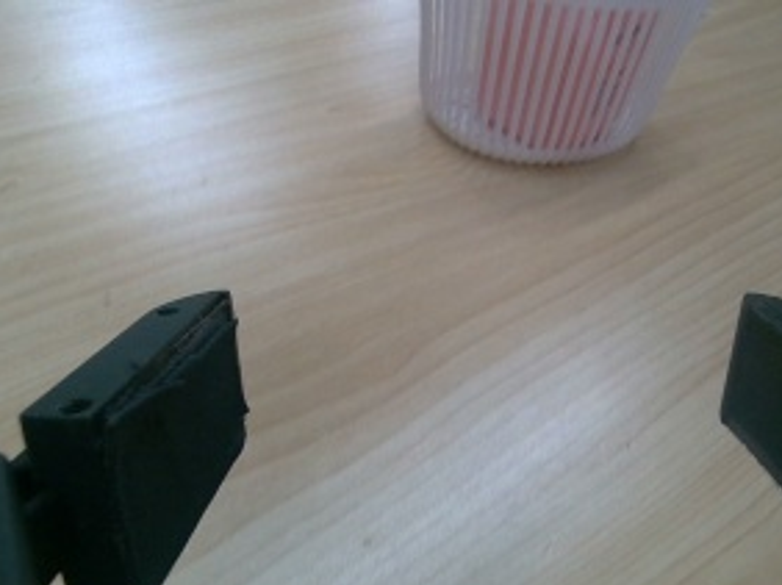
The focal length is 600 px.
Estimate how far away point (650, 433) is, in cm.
21.7
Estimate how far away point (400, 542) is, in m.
0.183
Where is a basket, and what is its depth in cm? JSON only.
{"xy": [558, 70], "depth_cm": 26.5}
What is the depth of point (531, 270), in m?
0.264
